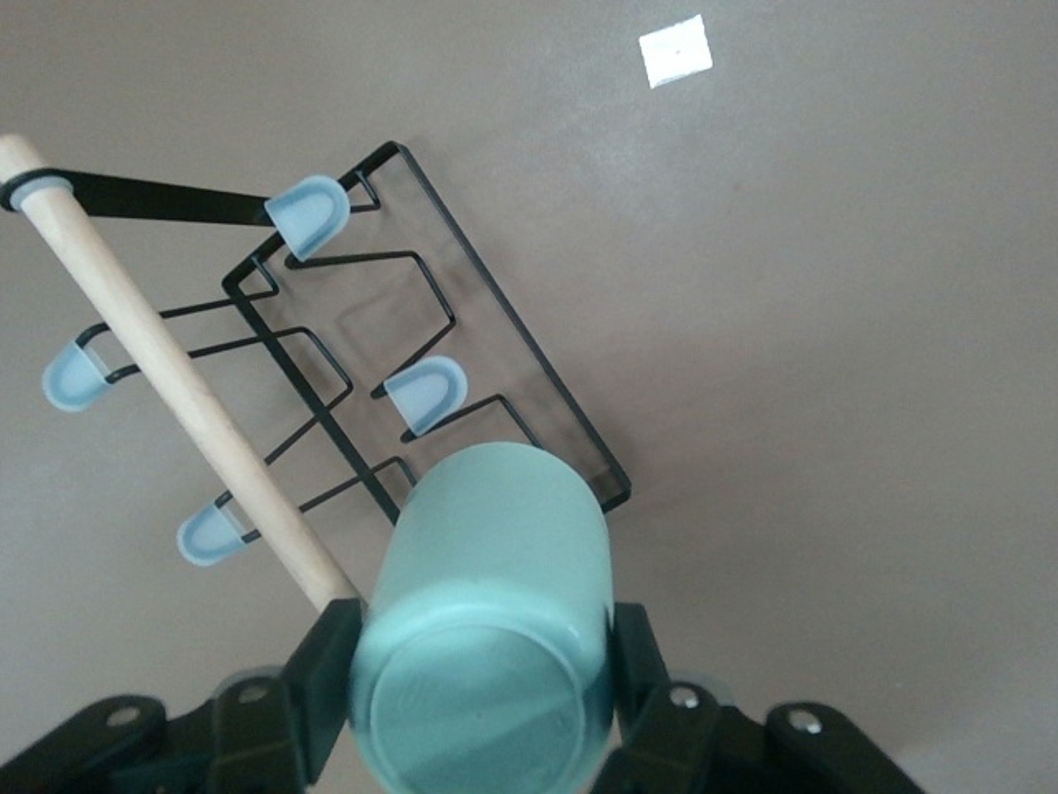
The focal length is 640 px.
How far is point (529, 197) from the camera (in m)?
0.332
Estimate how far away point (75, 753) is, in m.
0.097
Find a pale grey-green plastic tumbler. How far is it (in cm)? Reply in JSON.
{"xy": [483, 693], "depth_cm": 12.9}
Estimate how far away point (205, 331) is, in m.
0.380
